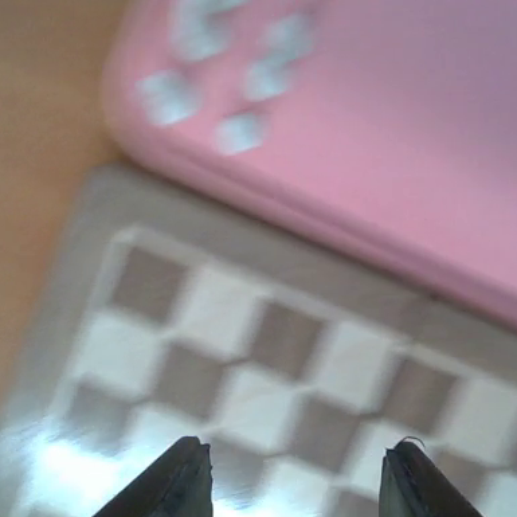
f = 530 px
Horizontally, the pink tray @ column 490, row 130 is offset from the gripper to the right.
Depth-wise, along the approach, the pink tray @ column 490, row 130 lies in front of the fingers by 16 centimetres.
